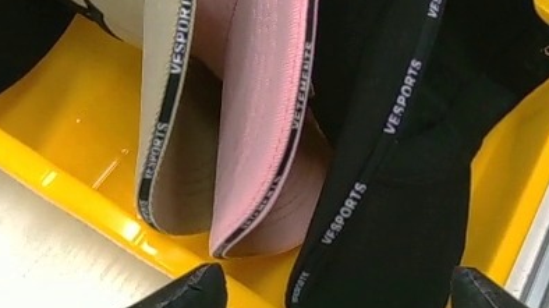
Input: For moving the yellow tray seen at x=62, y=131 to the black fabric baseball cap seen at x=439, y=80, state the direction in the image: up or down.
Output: up
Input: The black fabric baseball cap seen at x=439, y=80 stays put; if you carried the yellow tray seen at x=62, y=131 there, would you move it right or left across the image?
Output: right
